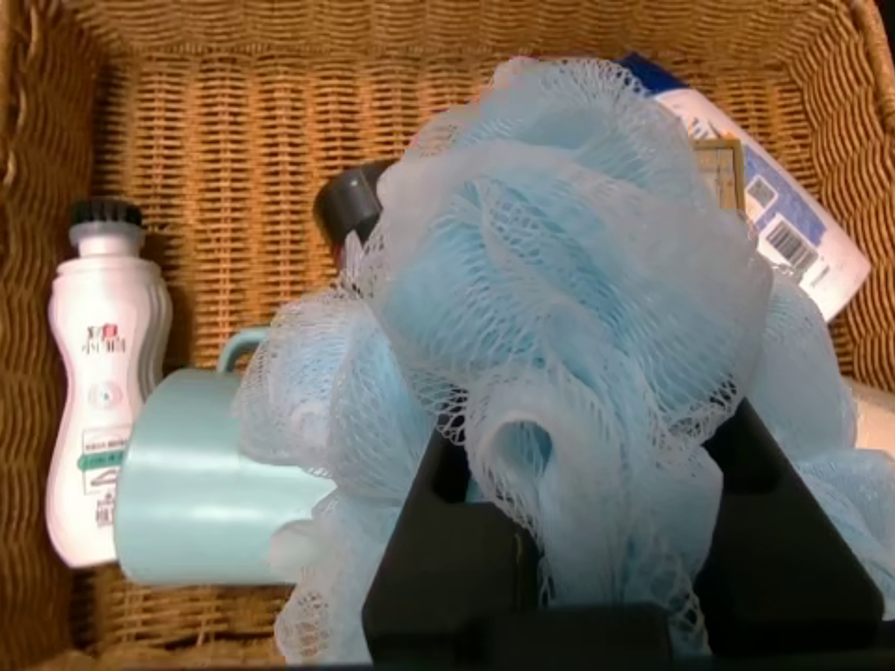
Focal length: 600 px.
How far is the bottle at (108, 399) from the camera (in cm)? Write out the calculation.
Physical size ≈ 14.7 cm
Edge pixels: (107, 562), (111, 200)
Size in pixels = √((111 − 107)² + (562 − 200)²) = 362 px
Distance = focal length × physical size / size in pixels = 600 × 14.7 / 362 = 24.4 cm
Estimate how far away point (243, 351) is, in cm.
26.6
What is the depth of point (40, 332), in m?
0.240
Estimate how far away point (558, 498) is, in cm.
7.3
